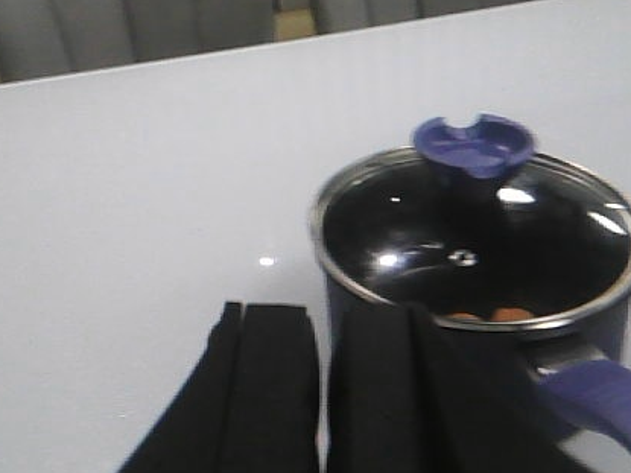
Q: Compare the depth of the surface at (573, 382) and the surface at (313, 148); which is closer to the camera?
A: The surface at (573, 382) is closer.
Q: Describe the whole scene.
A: A dark pot covered by a glass lid with a metal rim sits on the right side of a white tabletop. Some orange items are partly visible through the lid, and the pot's handle sticks out toward the lower right. Black gripper fingers reach in from the bottom of the view, and the rest of the table looks empty.
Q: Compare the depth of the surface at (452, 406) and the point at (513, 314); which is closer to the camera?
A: The surface at (452, 406) sits closer.
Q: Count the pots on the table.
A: There is one pot on the table.
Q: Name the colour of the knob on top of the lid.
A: Dark blue-purple
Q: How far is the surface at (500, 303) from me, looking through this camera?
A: Looks like 339 millimeters.
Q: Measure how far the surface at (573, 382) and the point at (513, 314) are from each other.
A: Around 40 millimeters.
